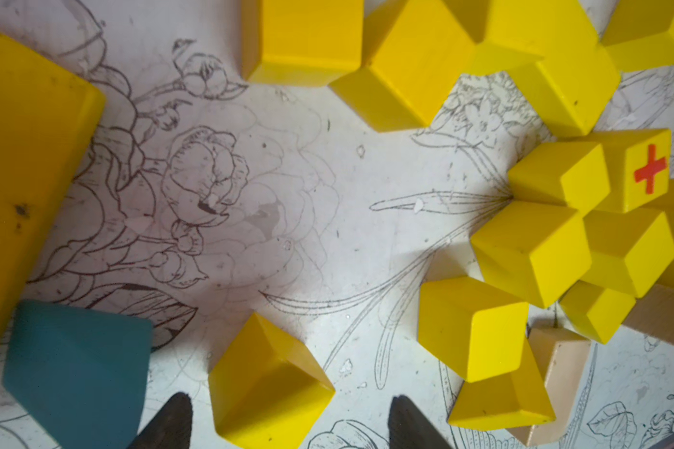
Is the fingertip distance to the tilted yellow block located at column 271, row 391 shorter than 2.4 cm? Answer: yep
